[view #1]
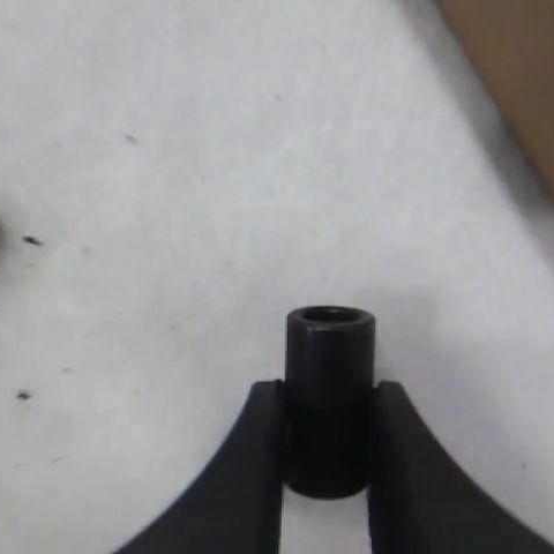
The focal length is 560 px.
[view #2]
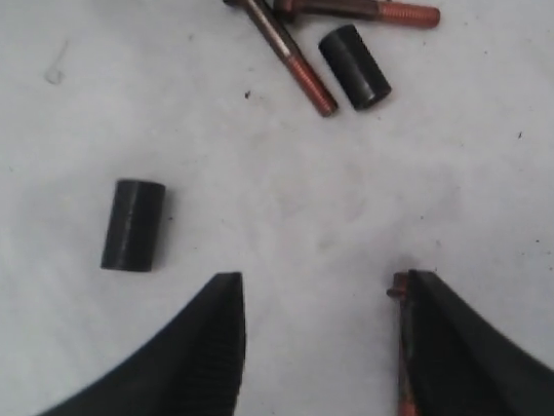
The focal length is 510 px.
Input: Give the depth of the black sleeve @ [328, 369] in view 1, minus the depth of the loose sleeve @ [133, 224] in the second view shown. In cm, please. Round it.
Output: -8 centimetres
